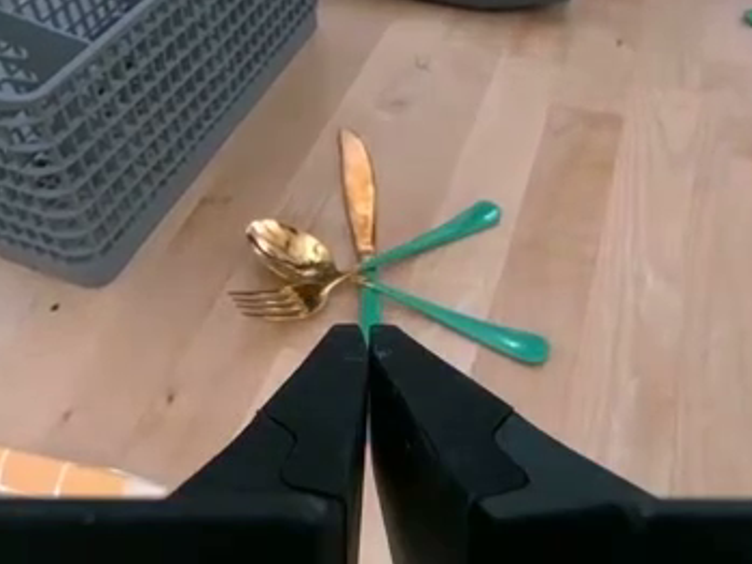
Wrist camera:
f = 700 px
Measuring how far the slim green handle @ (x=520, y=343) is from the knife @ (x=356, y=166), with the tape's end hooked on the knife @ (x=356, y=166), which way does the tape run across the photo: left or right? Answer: right
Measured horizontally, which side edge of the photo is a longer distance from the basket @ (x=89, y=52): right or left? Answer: right
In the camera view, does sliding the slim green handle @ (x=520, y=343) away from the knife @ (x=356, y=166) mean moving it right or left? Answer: right
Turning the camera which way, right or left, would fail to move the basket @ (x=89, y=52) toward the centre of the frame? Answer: right
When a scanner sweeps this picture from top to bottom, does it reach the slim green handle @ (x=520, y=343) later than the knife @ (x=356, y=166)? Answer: yes
